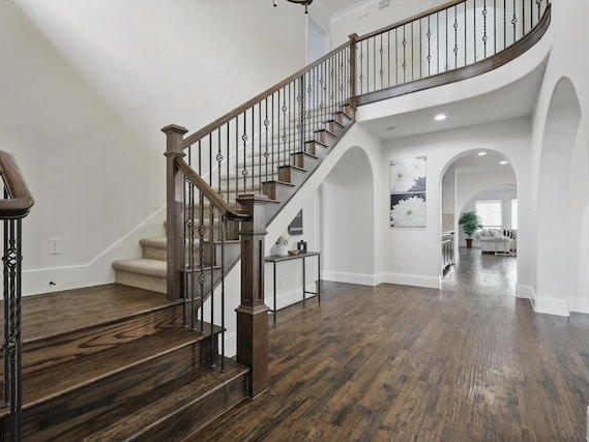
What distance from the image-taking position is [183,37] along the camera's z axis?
12.3 ft

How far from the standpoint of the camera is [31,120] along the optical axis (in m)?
2.53

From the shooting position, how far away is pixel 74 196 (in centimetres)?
281

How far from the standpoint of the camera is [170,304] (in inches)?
86.1

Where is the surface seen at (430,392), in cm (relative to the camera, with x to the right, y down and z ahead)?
(90, 115, 216)

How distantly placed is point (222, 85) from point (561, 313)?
507cm

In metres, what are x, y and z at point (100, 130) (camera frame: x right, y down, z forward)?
(-1.85, -0.86, 3.01)

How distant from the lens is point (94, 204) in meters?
2.96

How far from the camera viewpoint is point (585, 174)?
3712 mm

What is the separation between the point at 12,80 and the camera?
2428 mm

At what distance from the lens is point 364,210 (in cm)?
571

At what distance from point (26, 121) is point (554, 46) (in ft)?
14.4

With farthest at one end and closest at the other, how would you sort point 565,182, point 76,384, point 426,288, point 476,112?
point 426,288
point 476,112
point 565,182
point 76,384

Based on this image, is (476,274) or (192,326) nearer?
(192,326)

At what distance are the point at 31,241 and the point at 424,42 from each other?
7.19 m

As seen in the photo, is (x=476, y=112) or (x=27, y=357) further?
(x=476, y=112)

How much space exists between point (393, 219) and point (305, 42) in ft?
12.6

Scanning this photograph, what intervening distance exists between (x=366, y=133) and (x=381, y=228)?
1714 mm

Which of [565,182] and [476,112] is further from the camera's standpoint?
[476,112]

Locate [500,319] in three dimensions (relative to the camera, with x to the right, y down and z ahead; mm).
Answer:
(2367, 1132, 3732)

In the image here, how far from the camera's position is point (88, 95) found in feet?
9.52

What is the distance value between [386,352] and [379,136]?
3.92 metres

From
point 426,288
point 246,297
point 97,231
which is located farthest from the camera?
point 426,288
